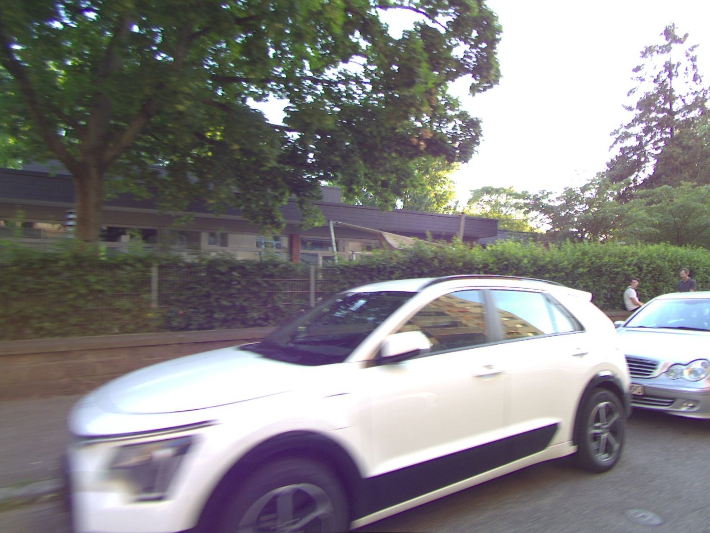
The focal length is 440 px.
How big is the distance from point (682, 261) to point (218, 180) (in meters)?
14.0

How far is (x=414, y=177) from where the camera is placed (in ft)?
34.2

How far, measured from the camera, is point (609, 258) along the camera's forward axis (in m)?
11.9

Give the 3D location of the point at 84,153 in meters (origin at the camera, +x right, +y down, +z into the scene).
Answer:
(-4.27, -1.73, 7.22)

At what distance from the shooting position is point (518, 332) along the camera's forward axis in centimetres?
314

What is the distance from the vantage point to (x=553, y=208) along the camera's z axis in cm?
1704

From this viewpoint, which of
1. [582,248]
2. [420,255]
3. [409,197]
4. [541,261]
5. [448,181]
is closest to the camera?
[420,255]

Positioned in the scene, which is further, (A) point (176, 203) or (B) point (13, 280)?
(A) point (176, 203)

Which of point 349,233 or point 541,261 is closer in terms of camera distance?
point 541,261

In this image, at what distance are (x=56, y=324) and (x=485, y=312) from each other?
5892 millimetres

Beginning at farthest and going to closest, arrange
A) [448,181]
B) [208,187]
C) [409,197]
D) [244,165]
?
[448,181]
[409,197]
[244,165]
[208,187]

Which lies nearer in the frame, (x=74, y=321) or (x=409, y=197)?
(x=74, y=321)

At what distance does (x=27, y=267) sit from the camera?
616cm

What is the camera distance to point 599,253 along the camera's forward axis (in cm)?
1175

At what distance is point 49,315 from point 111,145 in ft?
8.63

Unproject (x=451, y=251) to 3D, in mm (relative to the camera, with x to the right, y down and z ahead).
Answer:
(2076, -316, 9244)

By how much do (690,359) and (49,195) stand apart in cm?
1328

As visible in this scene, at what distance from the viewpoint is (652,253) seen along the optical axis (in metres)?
12.9

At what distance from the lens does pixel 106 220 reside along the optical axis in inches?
503

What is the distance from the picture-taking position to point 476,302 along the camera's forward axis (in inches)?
118

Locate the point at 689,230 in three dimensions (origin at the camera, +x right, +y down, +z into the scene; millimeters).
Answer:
(15723, -1625, 19628)

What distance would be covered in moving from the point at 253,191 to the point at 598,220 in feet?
42.8

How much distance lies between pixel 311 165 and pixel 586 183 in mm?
11607
